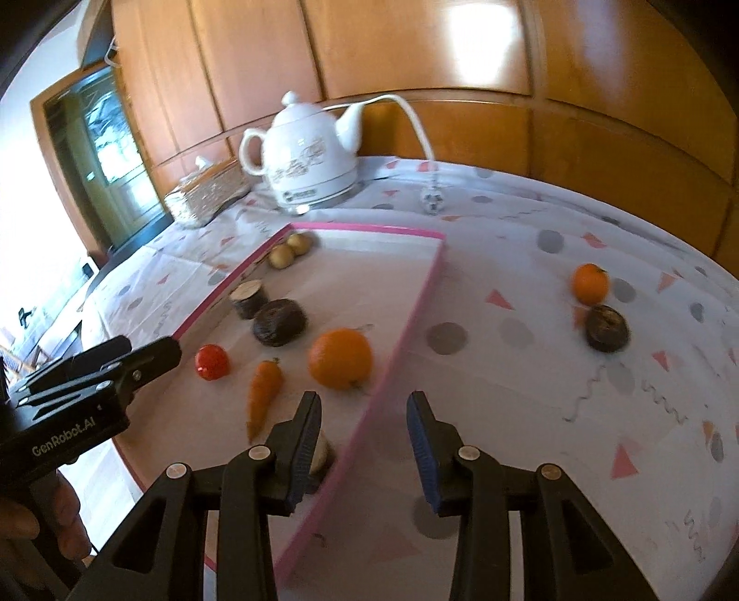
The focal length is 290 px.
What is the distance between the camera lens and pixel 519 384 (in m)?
0.17

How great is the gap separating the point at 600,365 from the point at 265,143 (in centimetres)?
50.5

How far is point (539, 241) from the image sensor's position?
0.26 meters

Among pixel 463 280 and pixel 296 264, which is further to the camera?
pixel 296 264

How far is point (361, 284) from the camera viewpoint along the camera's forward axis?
0.25 meters

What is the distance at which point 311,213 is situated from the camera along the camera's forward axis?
1.269 ft

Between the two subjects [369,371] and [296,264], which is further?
[296,264]

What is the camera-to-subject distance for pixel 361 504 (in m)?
0.13

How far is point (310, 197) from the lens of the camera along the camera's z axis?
0.40 metres

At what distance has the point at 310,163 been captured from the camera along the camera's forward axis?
0.35 metres

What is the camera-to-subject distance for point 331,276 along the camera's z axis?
0.891ft

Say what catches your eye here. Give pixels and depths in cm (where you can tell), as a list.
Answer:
- white kettle (310, 160): 35.2 cm
- pink-rimmed tray (407, 319)
- carrot (263, 391): 17.6 cm
- dark round fruit (280, 322): 20.4 cm
- cut brown stub (250, 298): 23.5 cm
- tomato (211, 362): 19.4 cm

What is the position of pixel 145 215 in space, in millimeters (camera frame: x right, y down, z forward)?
(-2946, -1437, 2803)

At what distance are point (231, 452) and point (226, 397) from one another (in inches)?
1.81

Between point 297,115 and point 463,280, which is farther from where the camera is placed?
point 297,115

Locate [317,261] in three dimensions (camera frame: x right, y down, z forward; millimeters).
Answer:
(-49, -64, 296)

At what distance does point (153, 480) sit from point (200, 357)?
0.11 meters

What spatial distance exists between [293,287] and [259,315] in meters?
0.06
